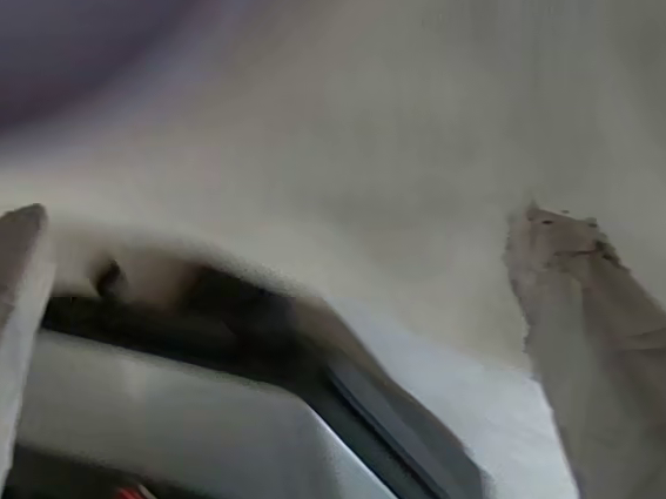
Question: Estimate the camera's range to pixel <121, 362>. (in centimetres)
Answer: 48.8 centimetres

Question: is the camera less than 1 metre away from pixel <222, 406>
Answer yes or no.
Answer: yes

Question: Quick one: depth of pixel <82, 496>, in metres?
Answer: 0.530 metres

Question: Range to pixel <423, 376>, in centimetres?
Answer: 69.5 centimetres

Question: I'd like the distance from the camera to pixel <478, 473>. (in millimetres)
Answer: 619 millimetres

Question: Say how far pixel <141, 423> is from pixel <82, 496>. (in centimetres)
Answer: 8.8 centimetres

